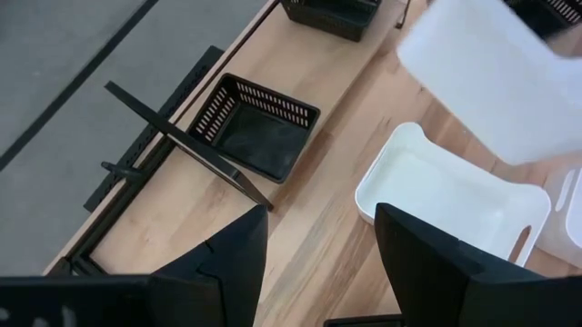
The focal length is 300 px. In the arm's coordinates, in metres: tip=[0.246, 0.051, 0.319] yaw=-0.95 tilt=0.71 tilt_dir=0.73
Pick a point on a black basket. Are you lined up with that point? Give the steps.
Black basket: pixel (259, 127)
Going straight down, the gripper lands at: (322, 260)
Gap right in the image ≈ -0.091 m
Gap up in the image ≈ 0.196 m
Image right, in the arm's axes = (cos(yaw), sin(yaw)) = (cos(-0.95), sin(-0.95)) = (0.582, -0.813)
Image up, in the arm's axes = (-sin(yaw), cos(yaw)) = (0.813, 0.582)
Move = gap right * image right + gap up * image up = -0.091 * (0.582, -0.813) + 0.196 * (0.813, 0.582) = (0.106, 0.188) m
Target = tip + move = (0.246, 0.051) + (0.106, 0.188) = (0.352, 0.239) m
Distance to move = sqrt(0.106^2 + 0.188^2) = 0.216 m
Lined up (within 0.02 m)? 0.216 >= 0.02, so no
